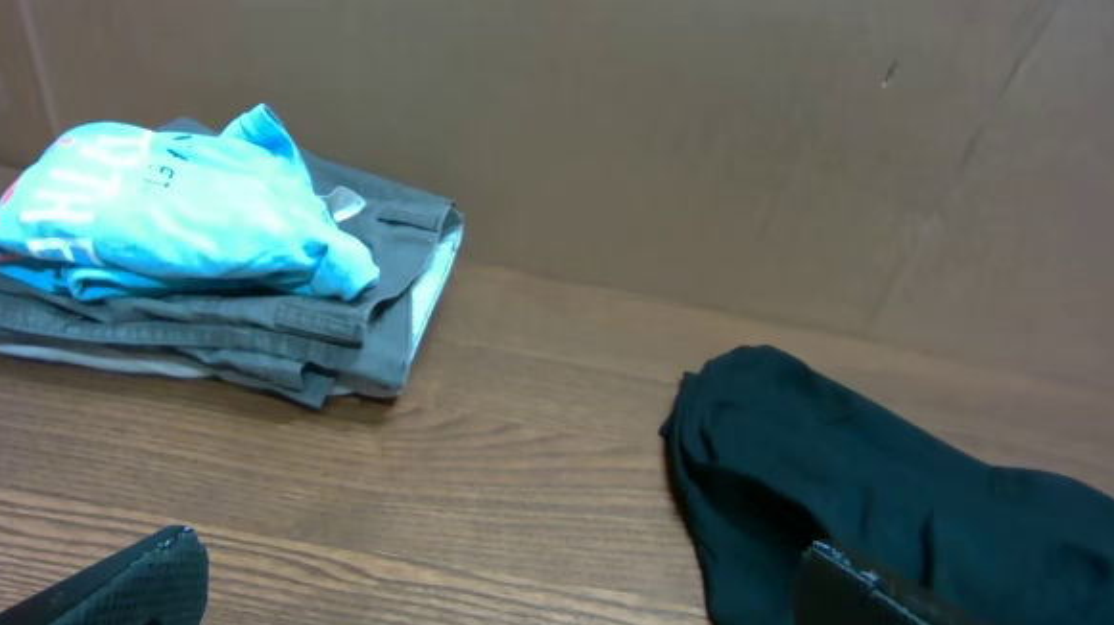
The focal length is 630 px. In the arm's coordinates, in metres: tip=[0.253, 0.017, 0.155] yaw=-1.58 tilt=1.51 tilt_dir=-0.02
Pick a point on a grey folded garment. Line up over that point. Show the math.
Grey folded garment: at (384, 290)
Going straight down, the gripper lands: below the picture
Gap right in the picture ≈ -0.055 m
Gap up in the picture ≈ 0.272 m
Picture right, in the arm's axes = (cos(yaw), sin(yaw)) = (cos(-1.58), sin(-1.58)) = (-0.009, -1.000)
Picture up, in the arm's axes = (-sin(yaw), cos(yaw)) = (1.000, -0.009)
Move = gap right × picture right + gap up × picture up = -0.055 × (-0.009, -1.000) + 0.272 × (1.000, -0.009) = (0.272, 0.053) m
New position = tip + move = (0.253, 0.017) + (0.272, 0.053) = (0.525, 0.070) m
Length of the move = √(0.272² + 0.053²) = 0.277 m
Already lined up (within 0.02 m)? 0.277 ≥ 0.02, so no
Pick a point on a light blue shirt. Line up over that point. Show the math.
Light blue shirt: at (160, 198)
Going straight down, the gripper lands: below the picture
Gap right in the picture ≈ -0.184 m
Gap up in the picture ≈ 0.272 m
Picture right, in the arm's axes = (cos(yaw), sin(yaw)) = (cos(-1.58), sin(-1.58)) = (-0.009, -1.000)
Picture up, in the arm's axes = (-sin(yaw), cos(yaw)) = (1.000, -0.009)
Move = gap right × picture right + gap up × picture up = -0.184 × (-0.009, -1.000) + 0.272 × (1.000, -0.009) = (0.274, 0.182) m
New position = tip + move = (0.253, 0.017) + (0.274, 0.182) = (0.527, 0.199) m
Length of the move = √(0.274² + 0.182²) = 0.329 m
Already lined up (within 0.02 m)? 0.329 ≥ 0.02, so no
